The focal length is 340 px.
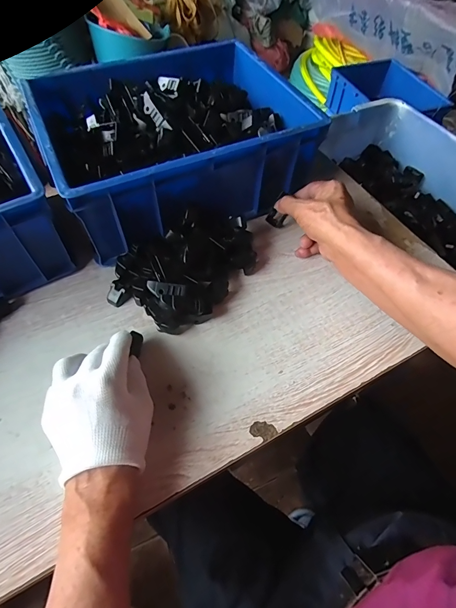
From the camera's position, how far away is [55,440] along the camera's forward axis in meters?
0.309

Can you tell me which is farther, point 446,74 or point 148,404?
point 446,74

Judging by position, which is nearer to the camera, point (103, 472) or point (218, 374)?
point (103, 472)

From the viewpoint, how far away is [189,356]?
0.397m

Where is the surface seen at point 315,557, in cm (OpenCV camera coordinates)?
(9.5, 27.5, 37.3)

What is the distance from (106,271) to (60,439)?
222mm

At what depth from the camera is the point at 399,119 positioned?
83.6 cm

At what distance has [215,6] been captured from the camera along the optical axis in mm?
1759

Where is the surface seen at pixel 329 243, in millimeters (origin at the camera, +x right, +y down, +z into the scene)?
(118, -70, 398)

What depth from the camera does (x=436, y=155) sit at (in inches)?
31.07

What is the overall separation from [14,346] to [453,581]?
464mm

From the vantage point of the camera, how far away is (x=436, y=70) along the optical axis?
3.687ft

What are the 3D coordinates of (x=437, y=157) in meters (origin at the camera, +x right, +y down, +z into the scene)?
(0.481, -0.336, 0.787)

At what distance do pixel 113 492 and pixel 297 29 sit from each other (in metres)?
2.762

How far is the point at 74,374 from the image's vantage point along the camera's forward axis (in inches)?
12.70

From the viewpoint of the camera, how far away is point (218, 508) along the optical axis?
45.5 cm

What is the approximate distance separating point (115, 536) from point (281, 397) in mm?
197

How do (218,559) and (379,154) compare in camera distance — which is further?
(379,154)

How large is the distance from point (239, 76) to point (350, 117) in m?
0.357

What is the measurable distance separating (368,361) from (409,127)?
70.2 centimetres

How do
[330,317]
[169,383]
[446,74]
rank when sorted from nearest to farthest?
[169,383] < [330,317] < [446,74]

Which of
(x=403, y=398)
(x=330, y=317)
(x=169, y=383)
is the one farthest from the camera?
(x=403, y=398)

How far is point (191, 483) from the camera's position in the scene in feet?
1.067
